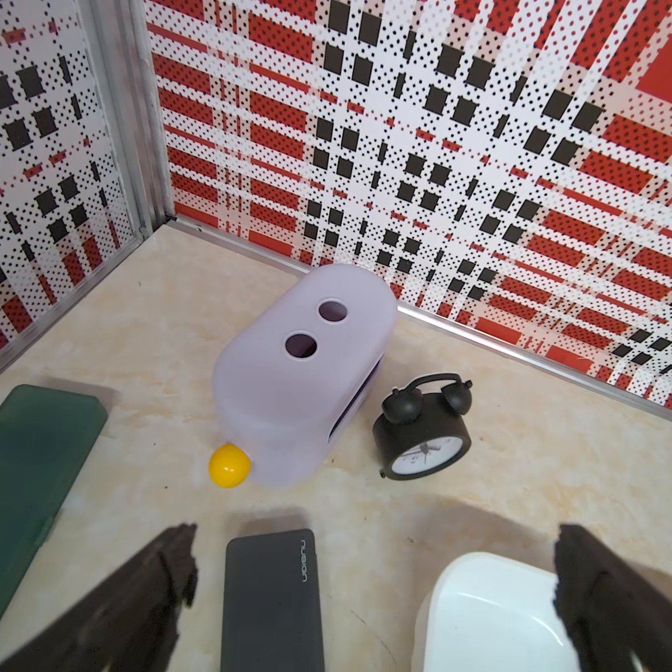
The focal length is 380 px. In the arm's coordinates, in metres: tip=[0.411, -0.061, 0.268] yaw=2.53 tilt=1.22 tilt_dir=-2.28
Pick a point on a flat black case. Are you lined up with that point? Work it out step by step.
Flat black case: at (273, 600)
Going straight down, the gripper lands at: (278, 641)
Gap right in the picture ≈ -0.007 m
Gap up in the picture ≈ 0.022 m
Picture right, in the arm's axes = (cos(yaw), sin(yaw)) = (cos(2.53), sin(2.53)) = (-0.819, 0.574)
Picture up, in the arm's axes = (-sin(yaw), cos(yaw)) = (-0.574, -0.819)
Move = gap right × picture right + gap up × picture up = -0.007 × (-0.819, 0.574) + 0.022 × (-0.574, -0.819) = (-0.007, -0.022) m
Target = tip + move = (0.411, -0.061) + (-0.007, -0.022) = (0.404, -0.083) m
Length of the move = √((-0.007)² + (-0.022)²) = 0.023 m
Lined up (within 0.02 m)? 0.023 ≥ 0.02, so no
